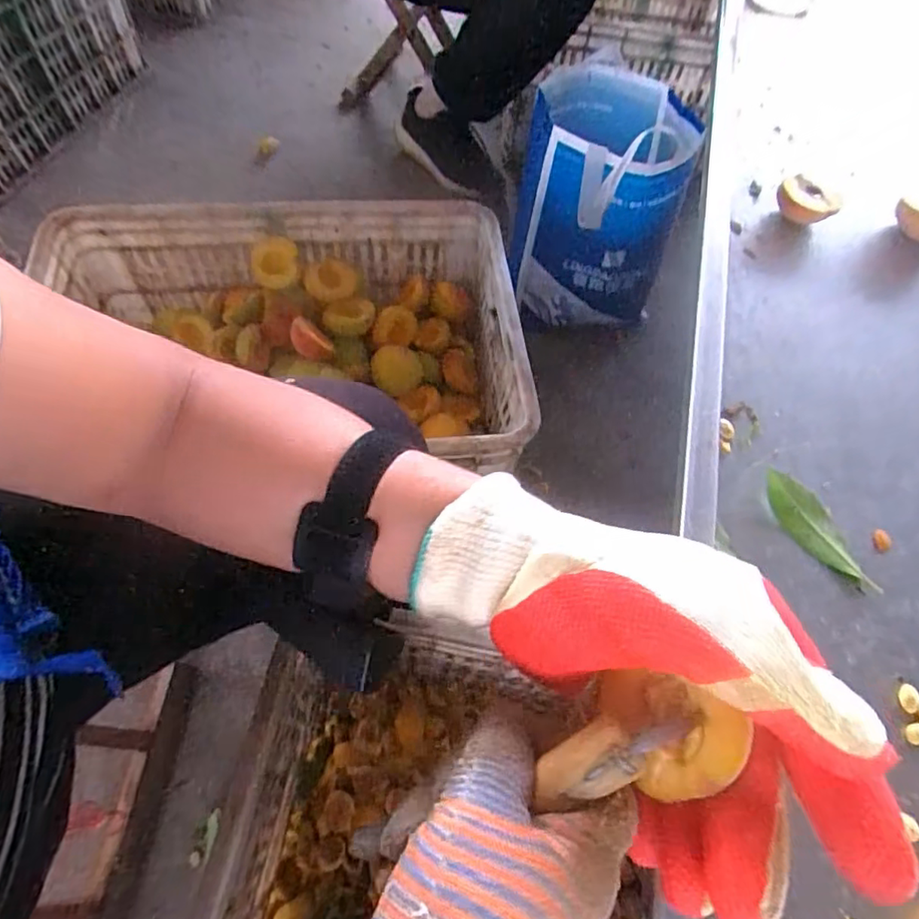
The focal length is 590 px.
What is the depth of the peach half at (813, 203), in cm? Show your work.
Opposite edges: (776, 201), (842, 201)
Physical size: about 6.5 cm
Size in pixels = 842 - 776 = 66 px
Distance = focal length * physical size / size in pixels = 590 * 6.5 / 66 = 58.1 cm
